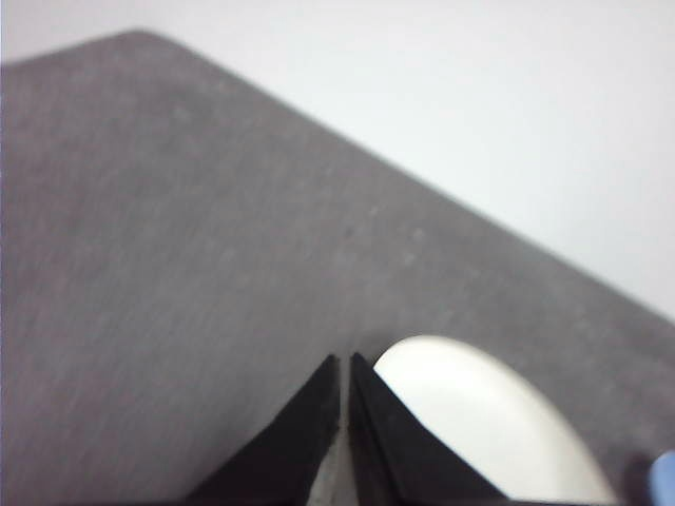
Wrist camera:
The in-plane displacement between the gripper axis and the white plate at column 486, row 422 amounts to 11 cm to the right and 18 cm down.
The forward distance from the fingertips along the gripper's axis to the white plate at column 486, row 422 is 19 cm.
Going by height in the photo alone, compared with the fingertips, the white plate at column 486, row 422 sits lower.
